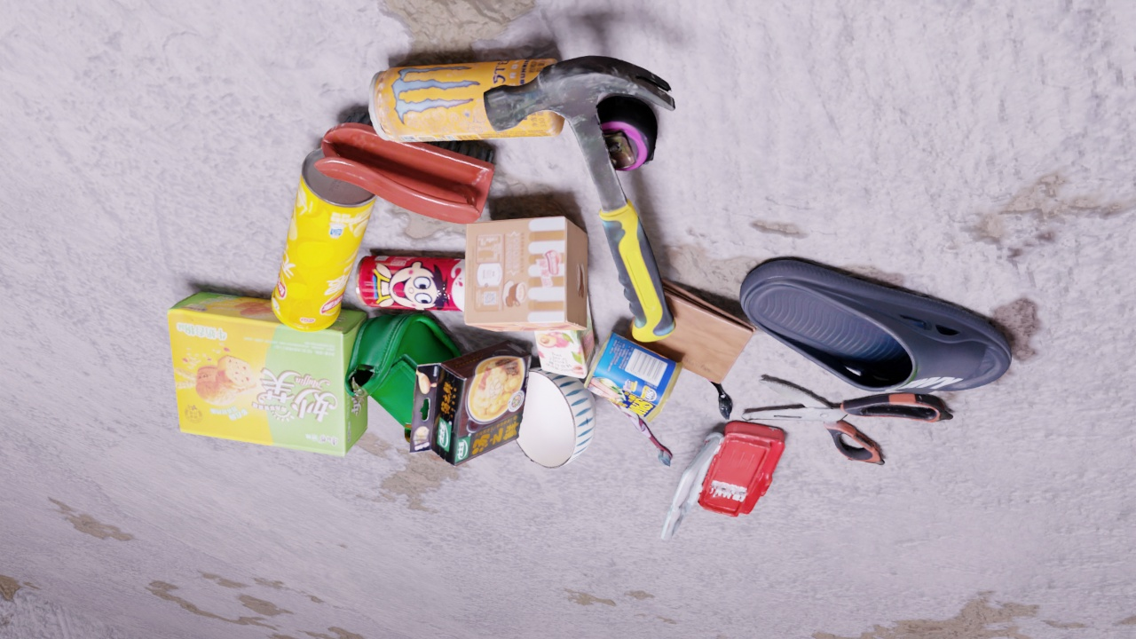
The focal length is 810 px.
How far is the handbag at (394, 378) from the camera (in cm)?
90.7
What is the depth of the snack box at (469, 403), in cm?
89.4
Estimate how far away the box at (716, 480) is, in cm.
102.7
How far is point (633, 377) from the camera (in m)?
0.833
